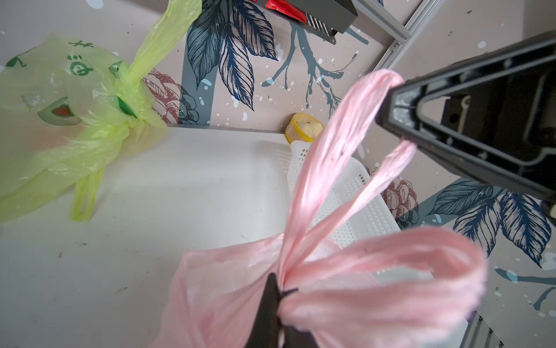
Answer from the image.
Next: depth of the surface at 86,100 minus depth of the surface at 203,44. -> approx. -0.231 m
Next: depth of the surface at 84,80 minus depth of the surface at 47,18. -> approx. -0.104 m
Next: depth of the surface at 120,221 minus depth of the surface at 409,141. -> approx. 0.229 m
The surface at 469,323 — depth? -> approx. 0.536 m
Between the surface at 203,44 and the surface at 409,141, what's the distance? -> approx. 0.509 m
